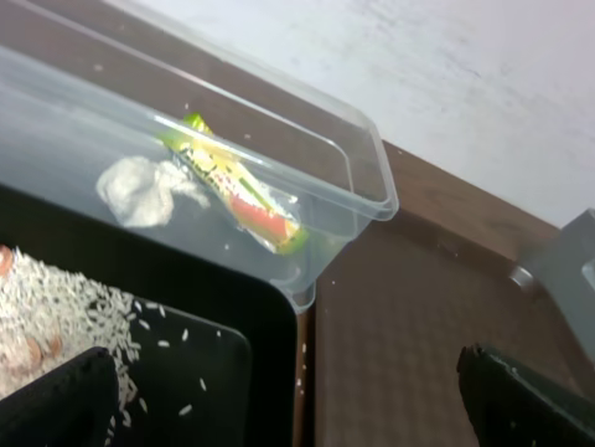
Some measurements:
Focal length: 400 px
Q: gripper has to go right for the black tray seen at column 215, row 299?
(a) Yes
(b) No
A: (b)
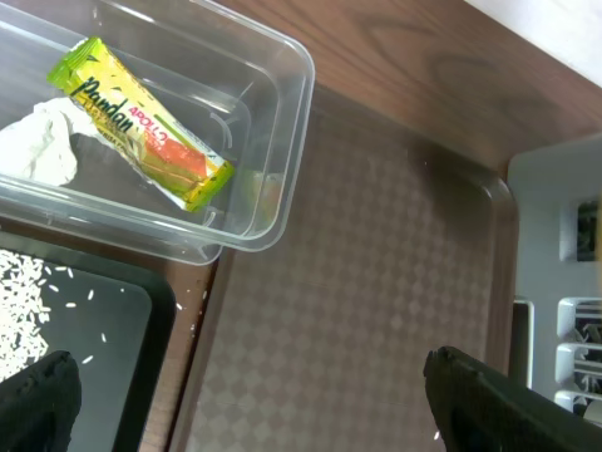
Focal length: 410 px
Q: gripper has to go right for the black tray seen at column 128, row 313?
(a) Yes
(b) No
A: (b)
